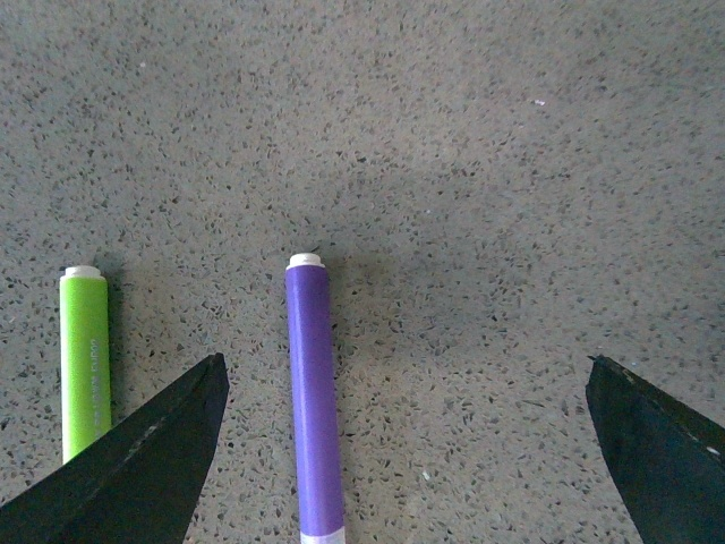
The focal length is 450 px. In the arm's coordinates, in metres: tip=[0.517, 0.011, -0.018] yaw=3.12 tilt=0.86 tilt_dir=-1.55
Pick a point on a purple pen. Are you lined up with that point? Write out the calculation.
Purple pen: pixel (308, 294)
Going straight down, the gripper lands at: (391, 398)
Error right in the image ≈ -0.031 m
Error up in the image ≈ 0.036 m
Image right, in the arm's axes = (cos(yaw), sin(yaw)) = (cos(3.12), sin(3.12)) = (-1.000, 0.022)
Image up, in the arm's axes = (-sin(yaw), cos(yaw)) = (-0.022, -1.000)
Move = error right × image right + error up × image up = -0.031 × (-1.000, 0.022) + 0.036 × (-0.022, -1.000) = (0.030, -0.037) m
New position = tip + move = (0.517, 0.011) + (0.030, -0.037) = (0.547, -0.026) m
Length of the move = √(0.030² + (-0.037)²) = 0.048 m
Lined up (within 0.02 m)? 0.048 ≥ 0.02, so no
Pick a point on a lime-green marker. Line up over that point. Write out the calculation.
Lime-green marker: pixel (84, 288)
Going straight down, the gripper lands at: (391, 398)
Error right in the image ≈ -0.116 m
Error up in the image ≈ 0.038 m
Image right, in the arm's axes = (cos(yaw), sin(yaw)) = (cos(3.12), sin(3.12)) = (-1.000, 0.022)
Image up, in the arm's axes = (-sin(yaw), cos(yaw)) = (-0.022, -1.000)
Move = error right × image right + error up × image up = -0.116 × (-1.000, 0.022) + 0.038 × (-0.022, -1.000) = (0.115, -0.041) m
New position = tip + move = (0.517, 0.011) + (0.115, -0.041) = (0.632, -0.030) m
Length of the move = √(0.115² + (-0.041)²) = 0.122 m
Lined up already (within 0.02 m)? 0.122 ≥ 0.02, so no
